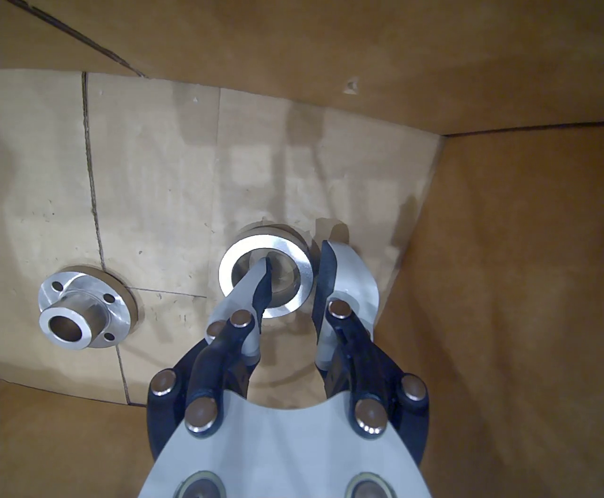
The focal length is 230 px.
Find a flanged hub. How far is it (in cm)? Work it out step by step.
Position in the image: (86, 310)
Opposite edges: (87, 266), (89, 347)
Size in pixels = √((89 − 87)² + (347 − 266)²) = 81 px
Real size ≈ 4.7 cm
Distance from the camera = focal length × real size / size in pixels = 230 × 4.7 / 81 = 13.3 cm
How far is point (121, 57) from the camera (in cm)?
7.7
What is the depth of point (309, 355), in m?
0.158
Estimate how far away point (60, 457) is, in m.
0.144
